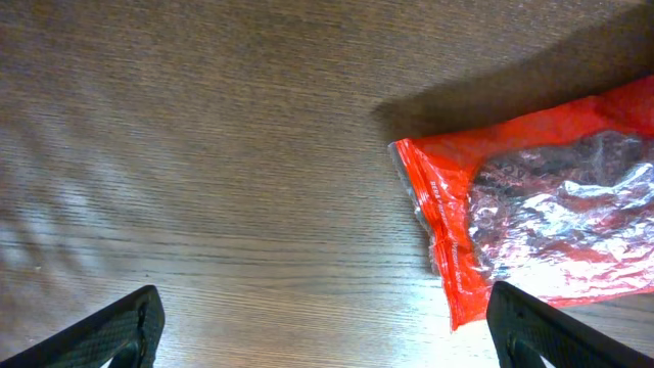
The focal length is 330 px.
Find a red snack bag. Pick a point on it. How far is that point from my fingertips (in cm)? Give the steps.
Where the fingertips would meet: at (324, 302), depth ≈ 9.5 cm
Red snack bag: at (529, 187), depth ≈ 12.6 cm
Forward = object depth - fingertip depth = 12.6 - 9.5 = 3.1 cm
Right of the fingertips ≈ 7.9 cm
Down from the fingertips ≈ -3.3 cm
Distance = √(forward² + right² + down²) = √(3.1² + 7.9² + (-3.3)²) = 9.1 cm
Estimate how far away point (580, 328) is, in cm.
6.7
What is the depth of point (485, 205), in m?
0.132
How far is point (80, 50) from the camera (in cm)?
14.3
